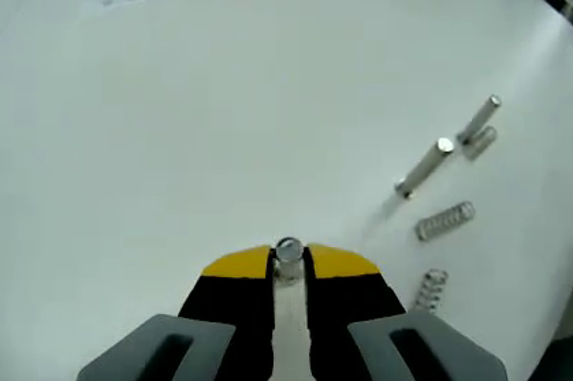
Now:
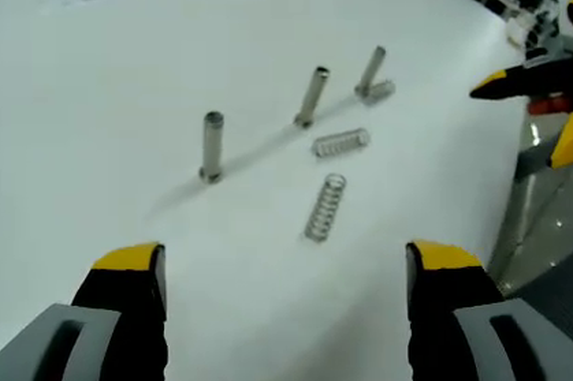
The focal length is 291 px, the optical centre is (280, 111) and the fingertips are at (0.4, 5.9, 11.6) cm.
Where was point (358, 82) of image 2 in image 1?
[461, 131]
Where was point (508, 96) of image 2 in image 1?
out of view
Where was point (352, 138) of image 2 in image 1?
[457, 214]
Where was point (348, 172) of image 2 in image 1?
[451, 258]
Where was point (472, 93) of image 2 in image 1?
out of view
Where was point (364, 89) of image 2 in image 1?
[466, 139]
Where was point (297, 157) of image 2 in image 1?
[400, 240]
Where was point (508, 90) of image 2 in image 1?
out of view
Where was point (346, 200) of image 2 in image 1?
[448, 295]
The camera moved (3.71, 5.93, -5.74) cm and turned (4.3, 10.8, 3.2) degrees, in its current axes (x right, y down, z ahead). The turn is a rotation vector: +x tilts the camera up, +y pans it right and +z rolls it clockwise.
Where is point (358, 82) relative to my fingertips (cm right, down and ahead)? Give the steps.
Match in image 1: (461, 131)
Lens distortion: large, but it mostly cancels out here
Without the rotation = (461, 131) rotated by (-4.3, -10.8, -3.2) degrees = (394, 142)
Disparity in y = 142 − 82 = 60 px
Pixels from centre = 142 − 111 = 31 px
Depth = (focal length × move down − pixels from centre × move ahead) ÷ disparity = (291 × 5.93 − 31 × (-5.74)) ÷ 60 = (1725.63 − (-177.94)) ÷ 60 = 1903.57 ÷ 60 = 31.7 cm
Right of the camera ≈ 8.8 cm
Down from the camera ≈ -3.3 cm
From the fingertips = (right, down, depth) − fingertips = (8.8, -3.3, 31.7) − (0.4, 5.9, 11.6) = (8.4, -9.2, 20.1) cm
Between the fingers? no
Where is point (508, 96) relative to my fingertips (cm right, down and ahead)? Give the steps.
Match in image 1: out of view, so can't triangulate
Depth ≈ 23.1 cm
Right of the camera ≈ 23.3 cm
Down from the camera ≈ -1.6 cm
From the fingertips = (right, down, depth) − fingertips = (23.3, -1.6, 23.1) − (0.4, 5.9, 11.6) = (22.9, -7.5, 11.5) cm
Between the fingers? no
